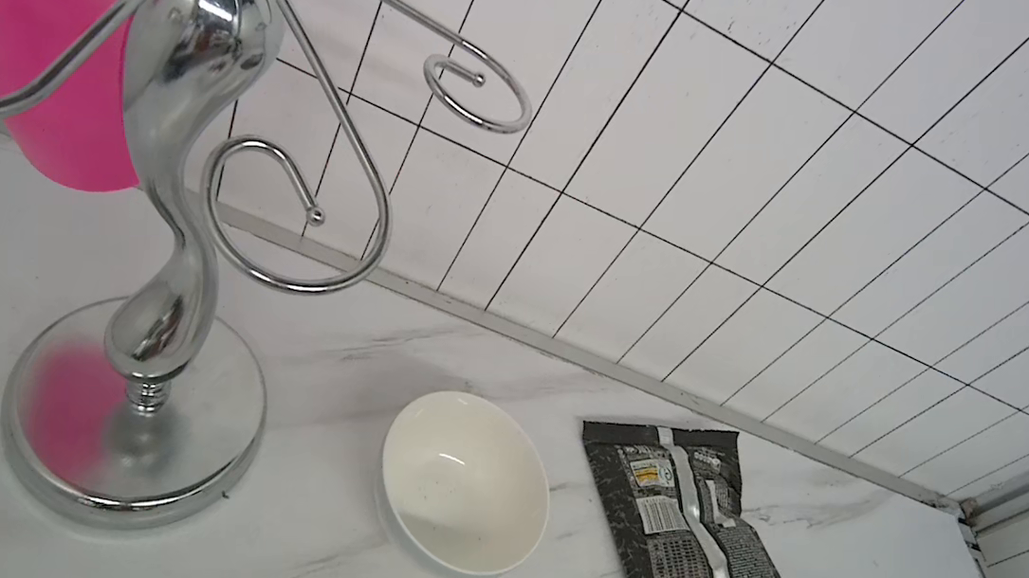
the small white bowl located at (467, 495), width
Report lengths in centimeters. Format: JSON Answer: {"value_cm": 12.0}
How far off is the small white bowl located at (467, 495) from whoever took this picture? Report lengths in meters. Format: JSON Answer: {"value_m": 0.456}
